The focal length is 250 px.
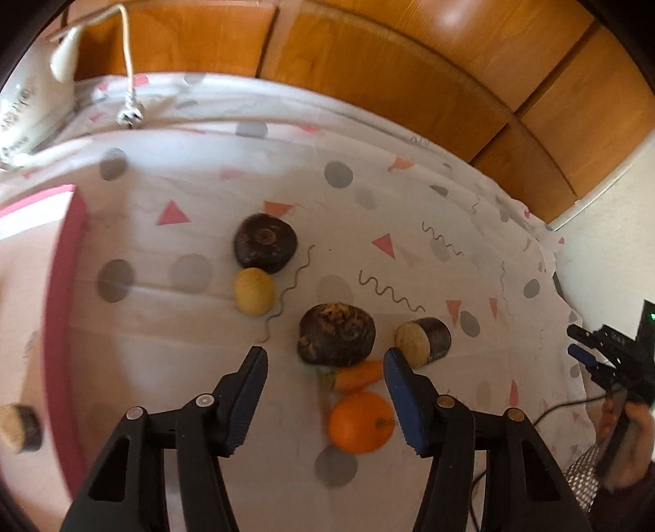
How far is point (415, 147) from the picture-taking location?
0.323 meters

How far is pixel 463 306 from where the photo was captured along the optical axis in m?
0.233

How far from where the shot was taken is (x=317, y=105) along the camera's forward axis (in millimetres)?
265

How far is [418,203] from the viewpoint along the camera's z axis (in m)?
0.266

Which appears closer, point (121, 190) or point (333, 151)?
point (121, 190)

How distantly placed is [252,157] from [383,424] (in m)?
0.231

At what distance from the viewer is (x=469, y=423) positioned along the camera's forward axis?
0.060 m

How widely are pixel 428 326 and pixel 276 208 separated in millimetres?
148

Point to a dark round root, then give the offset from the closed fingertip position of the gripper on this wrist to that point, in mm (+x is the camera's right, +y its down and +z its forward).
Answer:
[337,334], offset (7, -7, 9)

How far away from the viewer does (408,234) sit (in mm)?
245

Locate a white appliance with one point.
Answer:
(25, 111)

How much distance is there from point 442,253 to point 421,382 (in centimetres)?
20.7

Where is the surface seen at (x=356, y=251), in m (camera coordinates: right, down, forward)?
(0.026, -0.029, 0.210)

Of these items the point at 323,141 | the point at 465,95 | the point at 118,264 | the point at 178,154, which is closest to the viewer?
the point at 118,264

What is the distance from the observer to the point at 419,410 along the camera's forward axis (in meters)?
0.072

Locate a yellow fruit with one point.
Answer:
(255,291)

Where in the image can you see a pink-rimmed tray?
(62,327)

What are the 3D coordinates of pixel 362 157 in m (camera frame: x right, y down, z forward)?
(0.039, -0.134, 0.238)

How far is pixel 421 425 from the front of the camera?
6.7 centimetres

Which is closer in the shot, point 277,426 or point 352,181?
point 277,426

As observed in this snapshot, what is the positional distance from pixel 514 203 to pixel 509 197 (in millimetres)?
17

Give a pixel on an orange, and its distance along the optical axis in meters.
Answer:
(360, 422), 0.119 meters

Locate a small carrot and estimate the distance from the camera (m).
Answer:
(355, 375), 0.144 m
